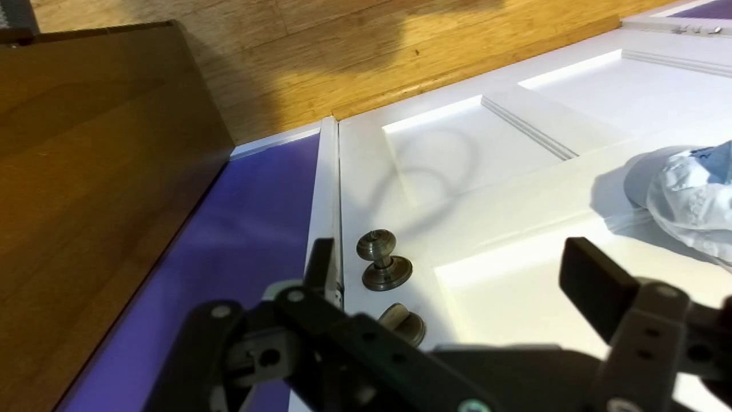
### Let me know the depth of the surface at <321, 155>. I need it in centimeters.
105.2 cm

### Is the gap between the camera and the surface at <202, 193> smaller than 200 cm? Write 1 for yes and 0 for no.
1

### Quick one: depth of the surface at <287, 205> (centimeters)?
87.4 cm

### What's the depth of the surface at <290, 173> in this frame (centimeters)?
104.9 cm

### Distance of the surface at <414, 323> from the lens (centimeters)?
45.2 cm

